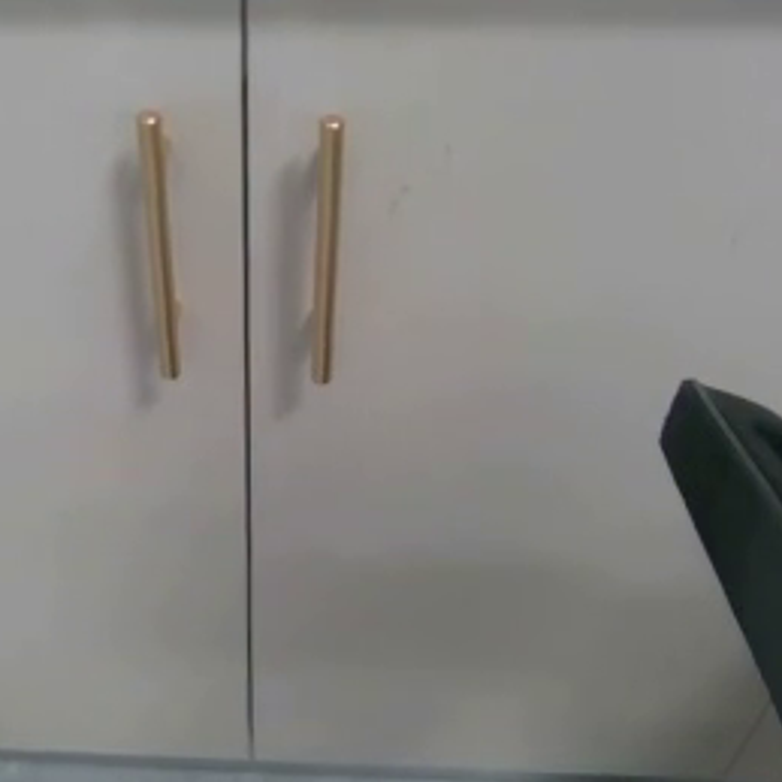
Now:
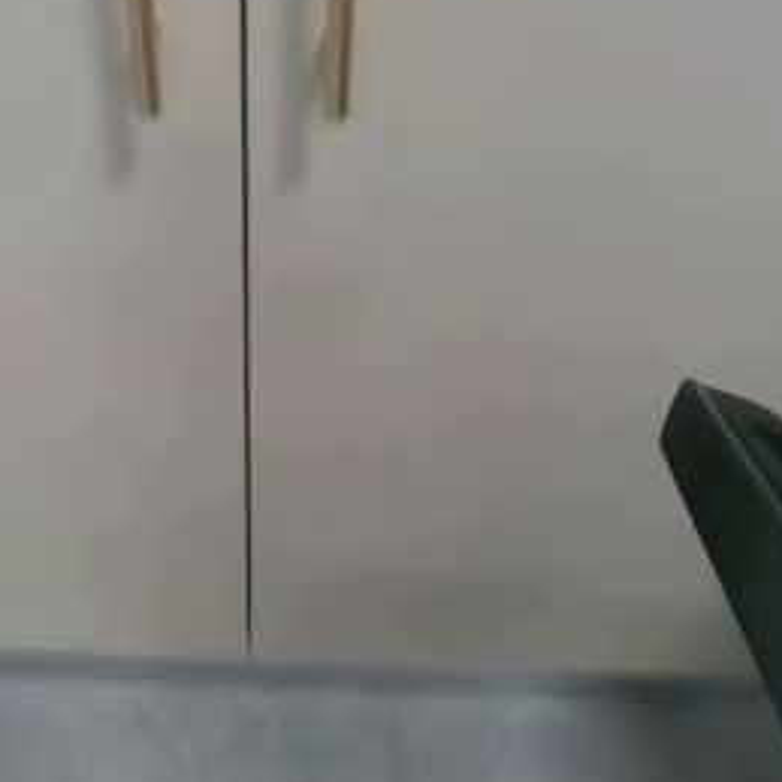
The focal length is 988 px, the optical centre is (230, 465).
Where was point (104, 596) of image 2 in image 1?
[123, 705]
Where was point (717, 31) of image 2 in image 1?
[630, 312]
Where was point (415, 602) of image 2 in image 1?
[395, 713]
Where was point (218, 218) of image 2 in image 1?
[225, 433]
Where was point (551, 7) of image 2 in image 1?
[495, 295]
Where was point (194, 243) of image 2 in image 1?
[205, 449]
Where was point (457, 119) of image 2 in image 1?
[422, 368]
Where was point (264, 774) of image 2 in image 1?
out of view
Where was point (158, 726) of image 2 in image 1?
out of view
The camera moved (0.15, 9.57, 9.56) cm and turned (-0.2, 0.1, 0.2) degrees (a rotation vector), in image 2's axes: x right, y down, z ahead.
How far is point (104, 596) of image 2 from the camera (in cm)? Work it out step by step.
Match in image 1: (123, 705)
Lens distortion: small
Corrected for the turn = (123, 705) rotated by (0.2, -0.1, -0.2) degrees = (122, 702)
Parallax in y = 702 − 596 = 106 px
Pixels from centre = 702 − 465 = 237 px
Depth = (focal length × move down − pixels from centre × move ahead) / parallax = (988 × 9.57 − 237 × 9.56) / 106 = (9455.16 − 2265.72) / 106 = 7189.44 / 106 = 67.8 cm
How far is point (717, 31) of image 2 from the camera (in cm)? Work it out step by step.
Match in image 1: (630, 312)
Lens distortion: too large to triangulate
Depth ≈ 38.8 cm
